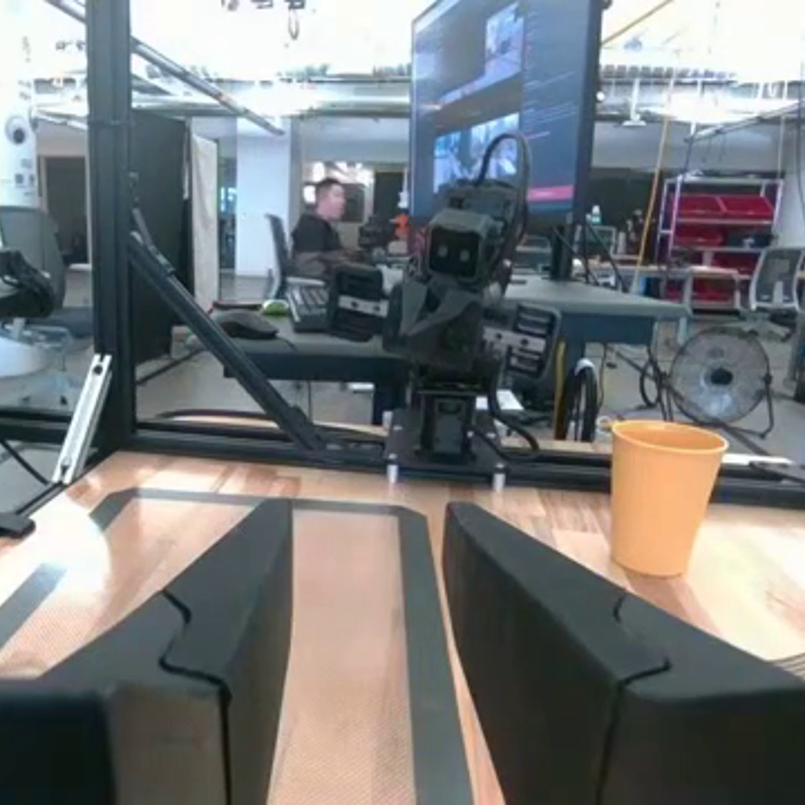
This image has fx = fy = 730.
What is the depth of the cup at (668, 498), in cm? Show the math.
Physical span: about 11.8 cm
Edge pixels: (666, 576), (671, 424)
Apparent span = sqrt((671 - 666)^2 + (576 - 424)^2) = 152 px
Distance = focal length * physical span / apparent span = 730 * 11.8 / 152 = 56.7 cm
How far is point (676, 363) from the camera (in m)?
4.109
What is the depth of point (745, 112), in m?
4.569
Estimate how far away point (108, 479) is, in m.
0.709
